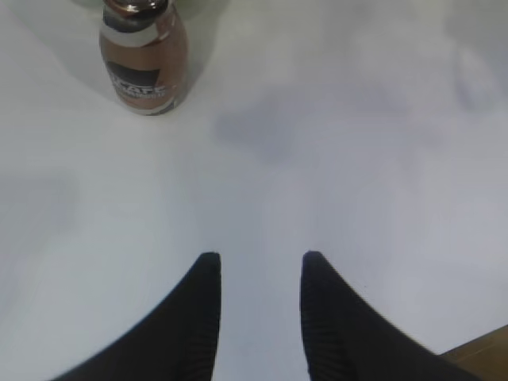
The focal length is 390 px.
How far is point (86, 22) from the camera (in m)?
0.335
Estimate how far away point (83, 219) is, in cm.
30.9
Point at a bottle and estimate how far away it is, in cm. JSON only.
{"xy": [144, 36], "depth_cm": 22.3}
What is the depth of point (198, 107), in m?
0.342
